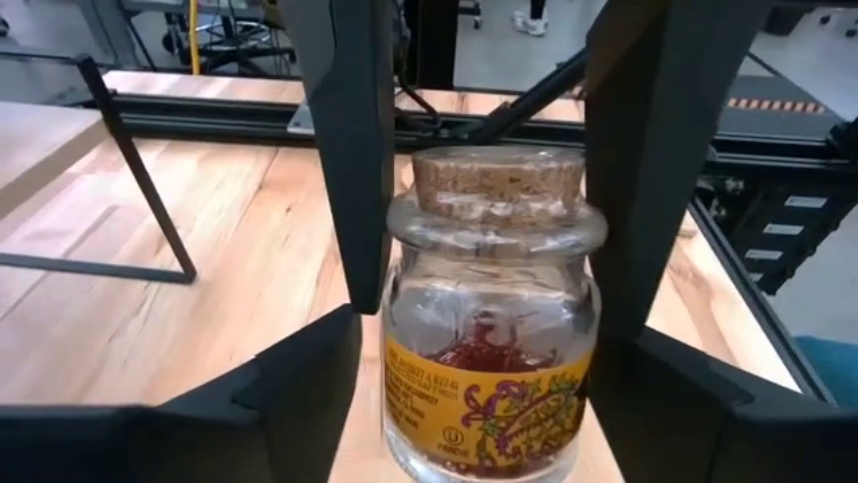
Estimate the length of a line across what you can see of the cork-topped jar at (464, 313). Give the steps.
Physical size ≈ 3.6 cm
Edge pixels: (382, 308), (596, 321)
Size in the image = √((596 - 382)² + (321 - 308)²) = 214 px
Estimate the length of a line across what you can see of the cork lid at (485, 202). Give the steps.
Physical size ≈ 3.2 cm
Edge pixels: (393, 202), (585, 202)
Size in the image = 585 - 393 = 192 px
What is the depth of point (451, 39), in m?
0.857
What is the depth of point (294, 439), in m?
0.069
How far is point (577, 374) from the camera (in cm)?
7.3
